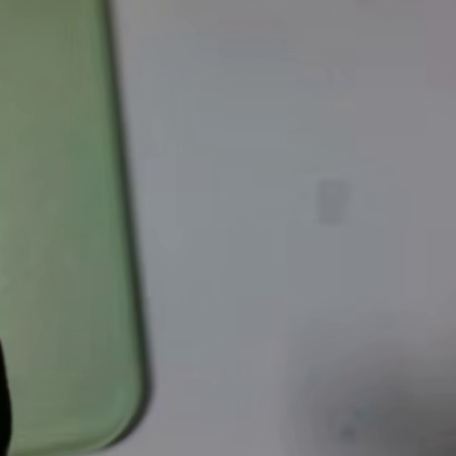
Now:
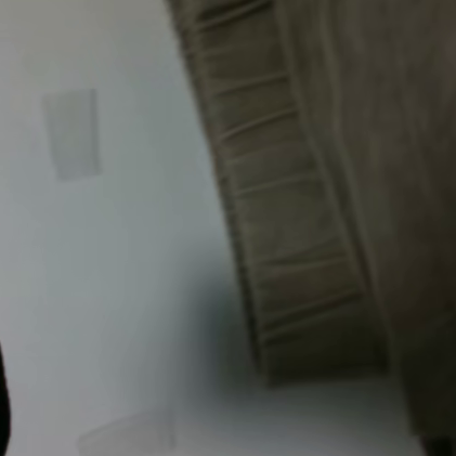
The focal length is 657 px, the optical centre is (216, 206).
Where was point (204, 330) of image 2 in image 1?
out of view
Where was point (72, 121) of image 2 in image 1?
out of view
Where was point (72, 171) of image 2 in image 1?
out of view
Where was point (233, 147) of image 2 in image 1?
out of view
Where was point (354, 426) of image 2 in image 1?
out of view
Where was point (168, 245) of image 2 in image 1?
out of view
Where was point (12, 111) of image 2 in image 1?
out of view
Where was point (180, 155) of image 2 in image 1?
out of view
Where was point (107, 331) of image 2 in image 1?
out of view
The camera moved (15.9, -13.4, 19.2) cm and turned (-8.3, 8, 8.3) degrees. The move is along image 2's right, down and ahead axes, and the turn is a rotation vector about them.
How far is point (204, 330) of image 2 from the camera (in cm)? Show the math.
Same point in image 1: out of view, so can't triangulate
Depth ≈ 22.4 cm
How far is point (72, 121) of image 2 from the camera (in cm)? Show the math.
Same point in image 1: out of view, so can't triangulate
Depth ≈ 21.8 cm
